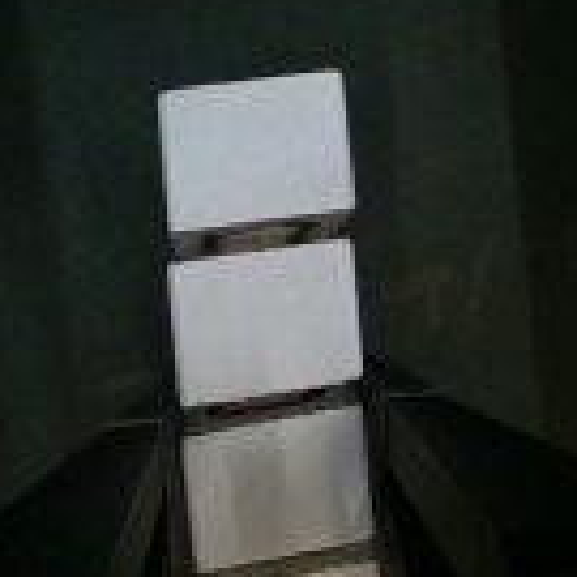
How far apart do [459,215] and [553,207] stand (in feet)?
0.083

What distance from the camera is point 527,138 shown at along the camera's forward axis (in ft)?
0.579

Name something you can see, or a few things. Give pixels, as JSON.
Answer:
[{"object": "sushi roll", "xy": [267, 378]}]

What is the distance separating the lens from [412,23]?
17.1 cm

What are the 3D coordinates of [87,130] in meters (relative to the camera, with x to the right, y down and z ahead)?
(-0.050, -0.029, 0.163)

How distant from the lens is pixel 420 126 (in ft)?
0.568

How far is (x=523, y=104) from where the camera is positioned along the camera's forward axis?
0.176 metres

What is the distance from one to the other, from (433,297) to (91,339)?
3.47 inches

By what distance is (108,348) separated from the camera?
16.7cm

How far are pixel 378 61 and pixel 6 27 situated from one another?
0.302ft

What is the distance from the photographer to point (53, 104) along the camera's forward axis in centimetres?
16.2

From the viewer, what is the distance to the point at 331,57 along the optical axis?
0.554ft

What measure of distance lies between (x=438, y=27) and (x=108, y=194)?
89 mm

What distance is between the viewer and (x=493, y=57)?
0.174m

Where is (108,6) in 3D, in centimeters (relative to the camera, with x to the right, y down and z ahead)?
(-4.4, -5.2, 16.2)
